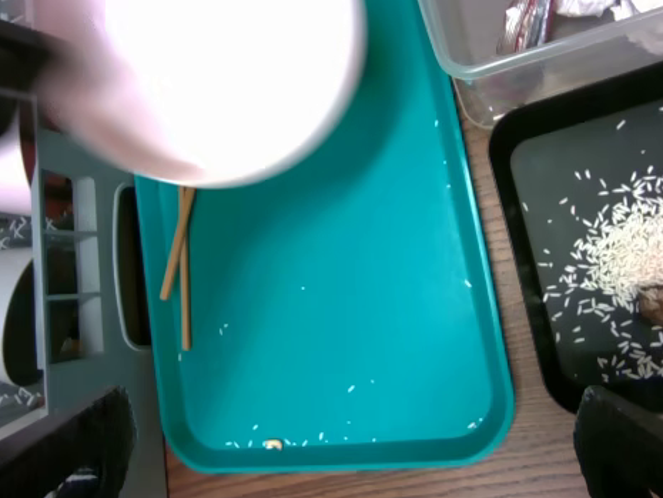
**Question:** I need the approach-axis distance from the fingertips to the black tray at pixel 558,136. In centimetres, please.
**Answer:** It's 24 cm.

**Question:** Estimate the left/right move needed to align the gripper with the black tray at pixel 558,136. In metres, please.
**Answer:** Roughly 0.13 m to the right for the black tray at pixel 558,136.

